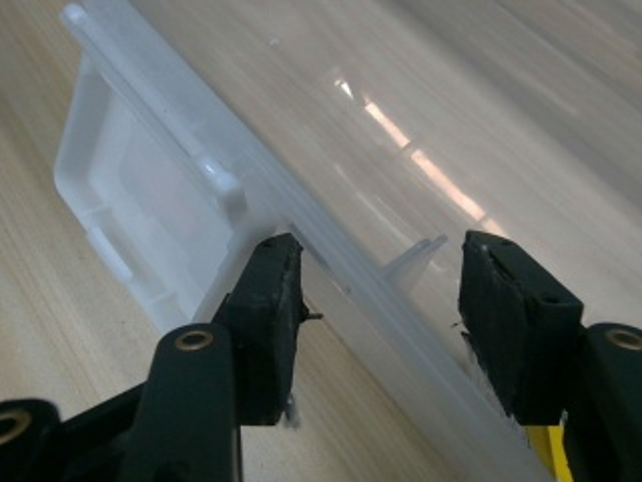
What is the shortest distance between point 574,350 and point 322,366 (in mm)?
108

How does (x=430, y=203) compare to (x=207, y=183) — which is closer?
(x=207, y=183)

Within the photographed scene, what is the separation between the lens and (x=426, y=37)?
0.718 ft

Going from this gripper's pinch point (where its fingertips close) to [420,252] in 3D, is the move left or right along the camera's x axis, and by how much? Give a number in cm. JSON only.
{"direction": "right", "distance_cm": 2.6}

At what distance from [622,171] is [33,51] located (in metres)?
0.290

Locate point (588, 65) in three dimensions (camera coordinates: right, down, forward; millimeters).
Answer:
(134, -88, 210)

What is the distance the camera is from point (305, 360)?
0.543ft

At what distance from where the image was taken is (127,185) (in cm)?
12.2

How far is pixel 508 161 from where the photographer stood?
19.2 centimetres

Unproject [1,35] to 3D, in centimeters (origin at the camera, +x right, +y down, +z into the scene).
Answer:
(-16.2, -10.5, 22.9)

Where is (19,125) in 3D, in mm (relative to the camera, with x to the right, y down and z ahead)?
(-139, -53, 208)

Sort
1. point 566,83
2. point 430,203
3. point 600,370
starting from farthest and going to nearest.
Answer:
point 566,83, point 430,203, point 600,370

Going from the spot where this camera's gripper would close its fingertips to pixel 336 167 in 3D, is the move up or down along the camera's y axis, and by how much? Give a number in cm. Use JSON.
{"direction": "up", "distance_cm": 3.9}

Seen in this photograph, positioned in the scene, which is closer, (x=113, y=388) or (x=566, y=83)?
(x=113, y=388)

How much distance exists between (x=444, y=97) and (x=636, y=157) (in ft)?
0.302

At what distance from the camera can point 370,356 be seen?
0.541 ft

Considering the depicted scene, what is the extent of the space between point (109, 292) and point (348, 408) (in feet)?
0.341

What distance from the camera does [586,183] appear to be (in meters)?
0.187

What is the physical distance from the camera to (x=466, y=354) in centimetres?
16.3

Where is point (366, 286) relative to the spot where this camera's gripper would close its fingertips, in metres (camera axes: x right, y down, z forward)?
(0.003, 0.012, 0.062)

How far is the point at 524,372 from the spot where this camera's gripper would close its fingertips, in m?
0.047

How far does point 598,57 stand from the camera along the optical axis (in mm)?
211

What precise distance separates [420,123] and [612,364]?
159mm

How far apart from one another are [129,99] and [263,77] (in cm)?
13.4

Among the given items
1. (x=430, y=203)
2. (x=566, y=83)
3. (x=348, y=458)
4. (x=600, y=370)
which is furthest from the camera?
(x=566, y=83)

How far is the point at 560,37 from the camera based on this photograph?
0.217m

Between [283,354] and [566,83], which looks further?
[566,83]
